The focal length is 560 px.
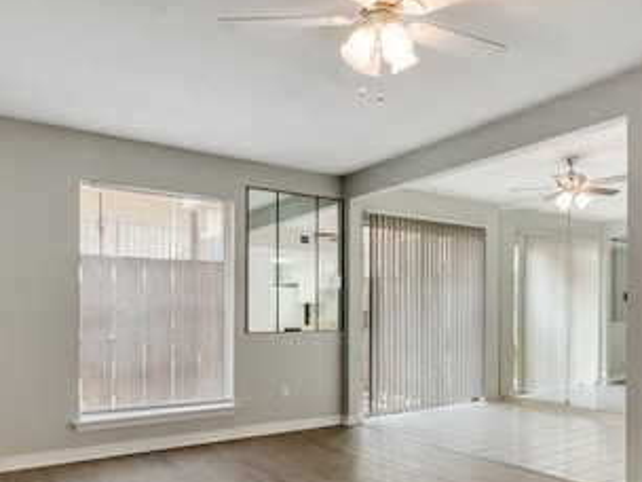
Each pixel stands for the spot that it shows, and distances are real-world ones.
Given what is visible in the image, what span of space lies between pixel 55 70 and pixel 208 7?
4.27 feet

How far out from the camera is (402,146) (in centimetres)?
498

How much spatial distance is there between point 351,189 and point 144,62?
2875 mm

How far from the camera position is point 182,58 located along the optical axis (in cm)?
336

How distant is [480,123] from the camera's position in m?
4.32

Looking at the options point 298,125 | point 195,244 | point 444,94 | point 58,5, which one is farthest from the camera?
point 195,244

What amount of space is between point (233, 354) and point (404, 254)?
241 cm

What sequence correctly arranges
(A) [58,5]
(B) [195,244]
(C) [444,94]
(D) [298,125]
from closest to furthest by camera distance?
(A) [58,5] < (C) [444,94] < (D) [298,125] < (B) [195,244]

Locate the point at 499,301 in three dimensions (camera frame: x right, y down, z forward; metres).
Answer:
(2.41, 0.83, 7.25)

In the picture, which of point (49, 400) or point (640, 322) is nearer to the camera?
point (640, 322)

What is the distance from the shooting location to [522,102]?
3842mm

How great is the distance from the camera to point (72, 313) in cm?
457

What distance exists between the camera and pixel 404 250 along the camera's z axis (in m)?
6.56

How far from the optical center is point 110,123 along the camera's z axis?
15.0 feet

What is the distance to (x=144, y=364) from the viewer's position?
4881 millimetres

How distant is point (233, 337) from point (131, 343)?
34.7 inches

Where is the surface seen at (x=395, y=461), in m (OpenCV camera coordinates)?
(0.60, 1.74, 4.17)

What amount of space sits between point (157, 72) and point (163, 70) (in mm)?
57

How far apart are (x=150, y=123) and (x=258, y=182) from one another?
128cm

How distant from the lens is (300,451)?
4.54m

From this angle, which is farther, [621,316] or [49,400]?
[621,316]

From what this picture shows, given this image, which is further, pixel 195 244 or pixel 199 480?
pixel 195 244

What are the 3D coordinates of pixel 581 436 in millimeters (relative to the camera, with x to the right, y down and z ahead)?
(2454, 1837, 4867)
